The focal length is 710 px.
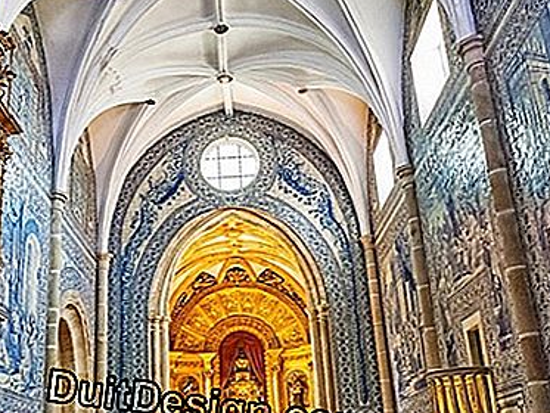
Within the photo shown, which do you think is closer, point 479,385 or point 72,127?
point 479,385

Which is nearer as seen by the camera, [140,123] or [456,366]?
[456,366]

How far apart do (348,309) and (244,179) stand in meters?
4.09

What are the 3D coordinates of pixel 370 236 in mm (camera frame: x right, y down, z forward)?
(2208, 708, 16603)

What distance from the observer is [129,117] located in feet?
53.4

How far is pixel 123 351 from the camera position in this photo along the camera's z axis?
15896 millimetres

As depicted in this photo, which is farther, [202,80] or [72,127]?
[202,80]

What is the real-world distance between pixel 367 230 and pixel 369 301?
1.64 meters

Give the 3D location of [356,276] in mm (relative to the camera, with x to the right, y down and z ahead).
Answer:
(1904, 1662, 16855)

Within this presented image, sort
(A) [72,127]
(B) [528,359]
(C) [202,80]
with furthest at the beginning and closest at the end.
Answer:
(C) [202,80] → (A) [72,127] → (B) [528,359]

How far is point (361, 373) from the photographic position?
16070 mm

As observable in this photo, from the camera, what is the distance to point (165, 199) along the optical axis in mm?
17261

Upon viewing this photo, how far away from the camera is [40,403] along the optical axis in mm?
10720

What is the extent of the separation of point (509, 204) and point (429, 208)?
3599 mm

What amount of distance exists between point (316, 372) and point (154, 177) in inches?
243

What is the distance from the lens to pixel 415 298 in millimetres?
12896

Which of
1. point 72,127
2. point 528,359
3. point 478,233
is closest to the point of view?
point 528,359

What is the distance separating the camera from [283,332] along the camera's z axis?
30.2 meters

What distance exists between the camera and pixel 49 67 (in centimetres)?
1264

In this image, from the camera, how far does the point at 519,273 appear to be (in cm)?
814

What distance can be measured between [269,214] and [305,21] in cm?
522

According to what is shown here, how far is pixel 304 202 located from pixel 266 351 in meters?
14.3

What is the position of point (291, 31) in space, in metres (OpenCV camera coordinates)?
(0.30, -3.41, 14.03)
